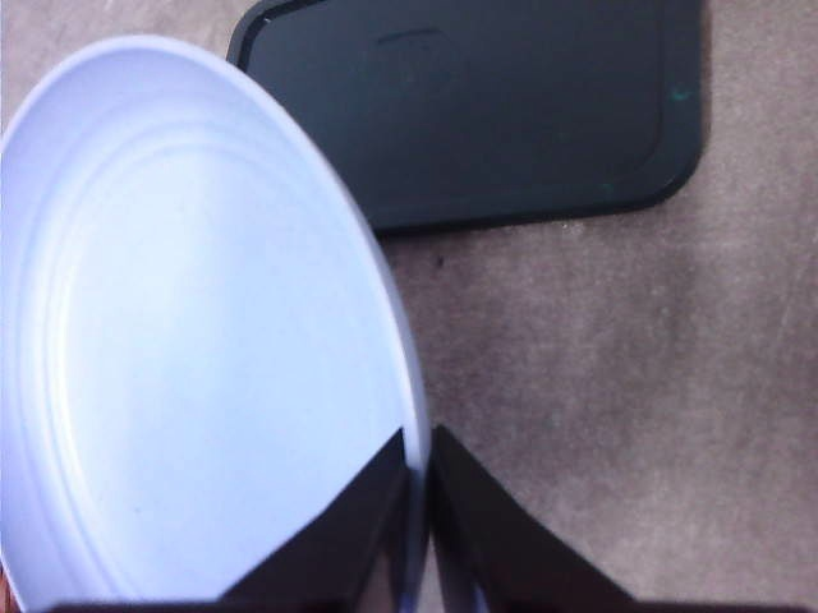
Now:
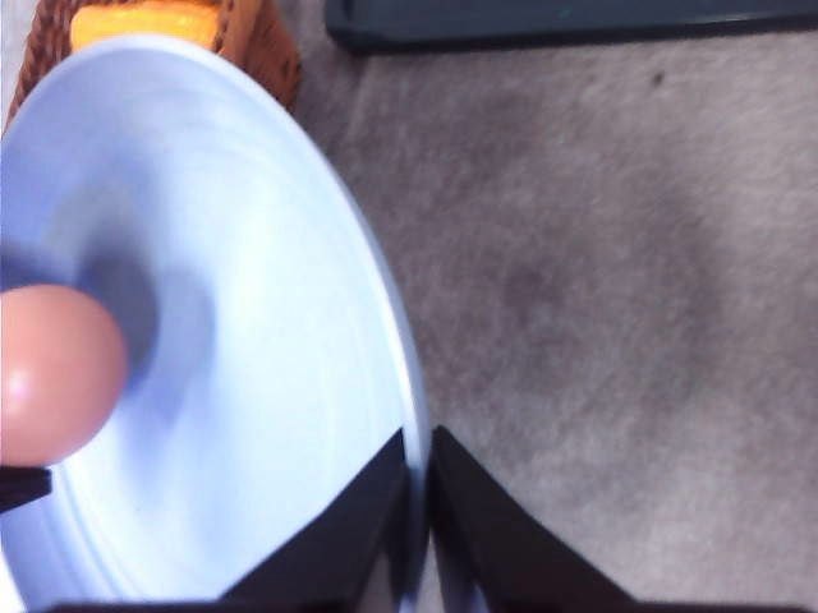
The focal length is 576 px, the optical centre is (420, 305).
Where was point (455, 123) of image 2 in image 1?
hidden
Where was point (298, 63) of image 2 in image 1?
hidden
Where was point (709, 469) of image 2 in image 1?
hidden
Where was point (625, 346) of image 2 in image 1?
hidden
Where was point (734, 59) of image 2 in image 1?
[485, 247]
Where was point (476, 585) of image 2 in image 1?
on the gripper
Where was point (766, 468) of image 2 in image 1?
hidden
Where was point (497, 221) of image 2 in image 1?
hidden
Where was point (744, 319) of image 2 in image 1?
[515, 450]
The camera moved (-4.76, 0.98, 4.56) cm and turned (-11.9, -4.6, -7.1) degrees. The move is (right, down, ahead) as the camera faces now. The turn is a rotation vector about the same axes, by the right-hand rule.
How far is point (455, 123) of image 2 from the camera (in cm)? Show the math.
Match in image 1: hidden, so can't triangulate
Depth by eye ≈ 24.1 cm
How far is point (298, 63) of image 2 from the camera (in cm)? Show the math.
Match in image 1: hidden, so can't triangulate
Depth by eye ≈ 29.6 cm
